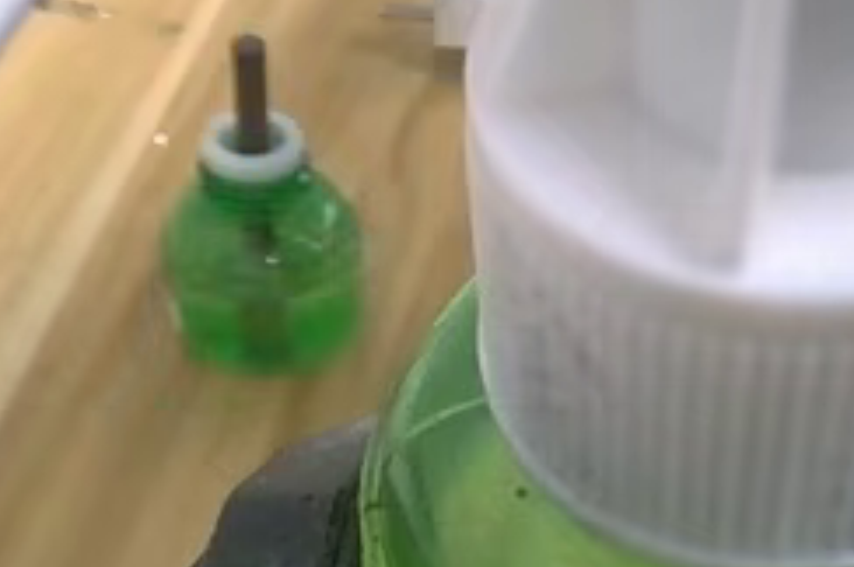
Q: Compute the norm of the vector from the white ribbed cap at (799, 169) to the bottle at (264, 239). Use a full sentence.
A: The direct distance between the white ribbed cap at (799, 169) and the bottle at (264, 239) works out to 0.248 metres.
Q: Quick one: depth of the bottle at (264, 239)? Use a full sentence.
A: From the viewpoint of this photo, the bottle at (264, 239) is 0.292 metres away.
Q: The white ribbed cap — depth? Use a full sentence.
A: From the lens, the white ribbed cap is about 0.056 metres away.
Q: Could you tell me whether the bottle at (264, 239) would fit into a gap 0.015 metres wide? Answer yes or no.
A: no
